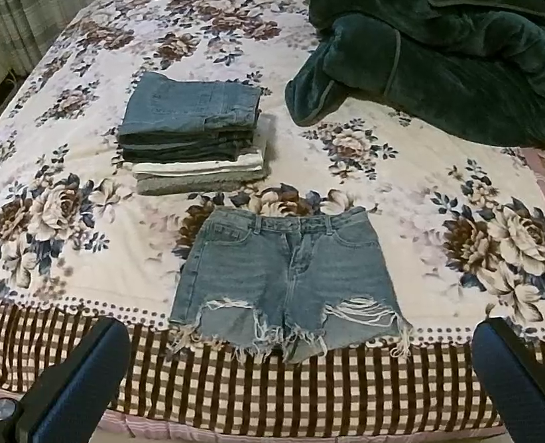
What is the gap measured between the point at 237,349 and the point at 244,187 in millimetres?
388

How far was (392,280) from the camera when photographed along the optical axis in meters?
0.790

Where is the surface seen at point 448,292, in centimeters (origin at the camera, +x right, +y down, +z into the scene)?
(35.3, 14.8, 76.3)

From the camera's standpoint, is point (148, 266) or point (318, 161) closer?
point (148, 266)

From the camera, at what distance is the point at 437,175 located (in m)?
0.942

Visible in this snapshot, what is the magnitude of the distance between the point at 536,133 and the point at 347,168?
1.874 ft

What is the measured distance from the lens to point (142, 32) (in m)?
1.442

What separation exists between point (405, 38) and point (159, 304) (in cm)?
87.8

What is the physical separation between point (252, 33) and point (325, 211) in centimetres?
80.8

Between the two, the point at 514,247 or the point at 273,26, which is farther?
the point at 273,26

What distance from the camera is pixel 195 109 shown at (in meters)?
0.828

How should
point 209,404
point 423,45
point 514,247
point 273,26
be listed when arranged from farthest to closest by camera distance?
point 273,26
point 423,45
point 514,247
point 209,404

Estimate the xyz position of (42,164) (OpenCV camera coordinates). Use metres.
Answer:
(-0.672, -0.156, 1.046)

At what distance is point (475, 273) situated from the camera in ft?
2.566

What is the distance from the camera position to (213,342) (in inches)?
28.95

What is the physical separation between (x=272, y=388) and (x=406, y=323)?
0.279m

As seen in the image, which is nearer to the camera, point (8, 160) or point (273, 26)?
point (8, 160)

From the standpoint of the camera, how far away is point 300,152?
3.309 feet

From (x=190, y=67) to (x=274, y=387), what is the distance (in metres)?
1.014

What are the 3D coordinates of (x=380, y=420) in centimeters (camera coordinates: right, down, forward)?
(18.6, 35.5, 64.5)

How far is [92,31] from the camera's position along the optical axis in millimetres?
1505

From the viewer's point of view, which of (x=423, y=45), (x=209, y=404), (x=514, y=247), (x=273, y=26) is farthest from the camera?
(x=273, y=26)

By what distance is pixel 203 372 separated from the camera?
2.313ft
